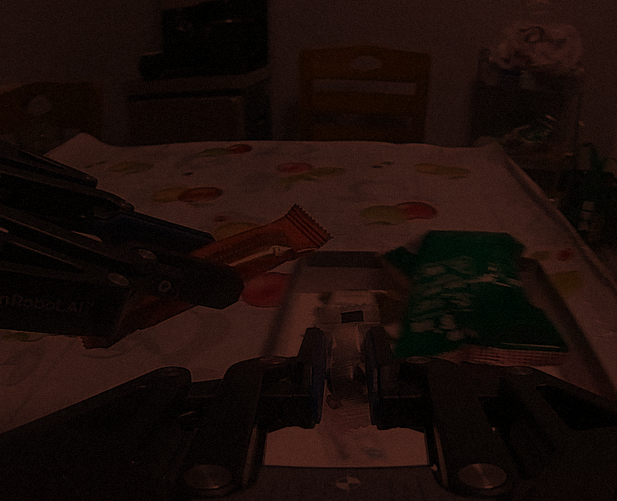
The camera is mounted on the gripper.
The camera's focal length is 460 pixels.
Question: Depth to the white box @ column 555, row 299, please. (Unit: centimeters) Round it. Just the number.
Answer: 29

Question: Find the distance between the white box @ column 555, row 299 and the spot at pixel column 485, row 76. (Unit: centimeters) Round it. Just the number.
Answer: 123

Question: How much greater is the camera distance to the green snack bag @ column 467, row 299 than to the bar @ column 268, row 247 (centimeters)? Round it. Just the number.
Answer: 5

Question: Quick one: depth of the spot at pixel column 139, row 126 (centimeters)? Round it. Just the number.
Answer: 135

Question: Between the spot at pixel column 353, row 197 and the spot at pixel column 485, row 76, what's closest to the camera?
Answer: spot at pixel column 353, row 197

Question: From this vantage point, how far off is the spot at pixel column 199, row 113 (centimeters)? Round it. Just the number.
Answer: 130

